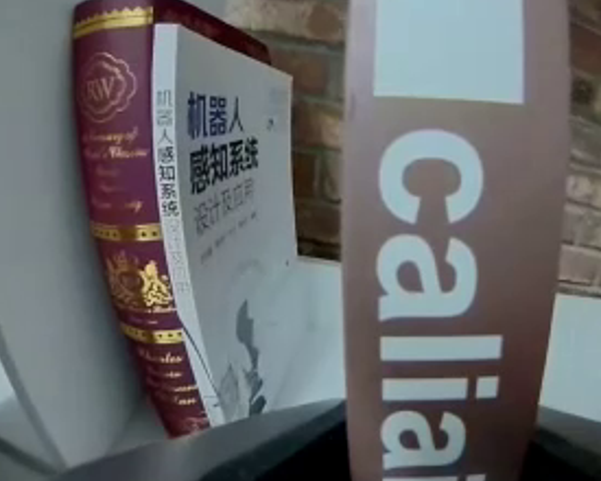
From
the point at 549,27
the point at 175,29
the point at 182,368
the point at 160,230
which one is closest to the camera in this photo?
the point at 549,27

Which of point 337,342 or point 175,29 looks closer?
point 175,29

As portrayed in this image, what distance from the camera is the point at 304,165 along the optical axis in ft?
1.312

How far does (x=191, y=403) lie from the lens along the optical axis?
0.208 metres

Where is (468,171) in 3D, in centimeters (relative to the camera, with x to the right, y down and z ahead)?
(2.4, -1.0, 4.3)

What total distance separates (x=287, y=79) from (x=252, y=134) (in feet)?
0.299

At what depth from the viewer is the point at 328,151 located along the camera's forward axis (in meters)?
0.388

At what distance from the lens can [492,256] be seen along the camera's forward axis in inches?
1.73

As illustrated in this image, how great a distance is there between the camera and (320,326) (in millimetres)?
367

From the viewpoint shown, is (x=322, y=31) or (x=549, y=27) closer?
(x=549, y=27)

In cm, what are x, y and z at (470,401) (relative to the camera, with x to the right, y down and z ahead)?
(2.8, 2.9, 4.9)

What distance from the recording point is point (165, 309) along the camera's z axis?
7.23 inches

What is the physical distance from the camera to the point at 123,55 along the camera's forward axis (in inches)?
5.31

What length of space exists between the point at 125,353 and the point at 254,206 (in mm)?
144

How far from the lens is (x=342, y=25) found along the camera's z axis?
13.11 inches

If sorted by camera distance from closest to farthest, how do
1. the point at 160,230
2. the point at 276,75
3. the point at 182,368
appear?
the point at 160,230 → the point at 182,368 → the point at 276,75

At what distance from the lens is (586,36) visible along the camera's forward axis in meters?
0.258

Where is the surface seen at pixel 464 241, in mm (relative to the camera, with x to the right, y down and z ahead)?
(24, 0, 45)

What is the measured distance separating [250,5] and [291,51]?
76mm

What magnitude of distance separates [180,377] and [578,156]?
0.477 m

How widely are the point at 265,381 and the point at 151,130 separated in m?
0.204

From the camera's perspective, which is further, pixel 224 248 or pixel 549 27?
pixel 224 248

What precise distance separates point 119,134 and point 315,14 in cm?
29.3
